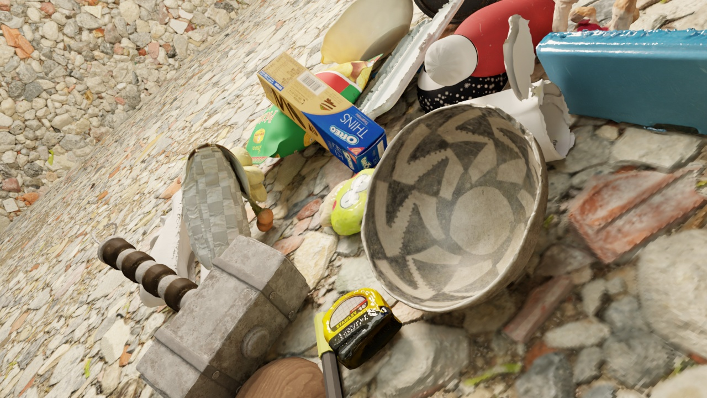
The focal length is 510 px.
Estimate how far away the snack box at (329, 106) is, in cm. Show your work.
Edge pixels: (265, 65), (380, 159)
True span parallel to the image plane ≈ 20.3 cm
Span in the image = sqrt((380 - 265)^2 + (159 - 65)^2) = 149 px
Depth = focal length * true span / span in the image = 510 * 20.3 / 149 = 69.5 cm
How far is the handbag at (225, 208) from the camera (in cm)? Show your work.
Edge pixels: (209, 143), (209, 269)
True span parallel to the image plane ≈ 17.5 cm
Span in the image = 269 - 143 = 126 px
Depth = focal length * true span / span in the image = 510 * 17.5 / 126 = 70.8 cm
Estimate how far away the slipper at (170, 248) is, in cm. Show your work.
Edge pixels: (181, 189), (145, 305)
True span parallel to the image plane ≈ 19.1 cm
Span in the image = sqrt((181 - 145)^2 + (305 - 189)^2) = 121 px
Depth = focal length * true span / span in the image = 510 * 19.1 / 121 = 80.5 cm
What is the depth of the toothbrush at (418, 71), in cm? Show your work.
Edge pixels: (370, 75), (423, 68)
True span parallel to the image plane ≈ 8.6 cm
Span in the image = sqrt((423 - 370)^2 + (75 - 68)^2) = 53 px
Depth = focal length * true span / span in the image = 510 * 8.6 / 53 = 82.8 cm
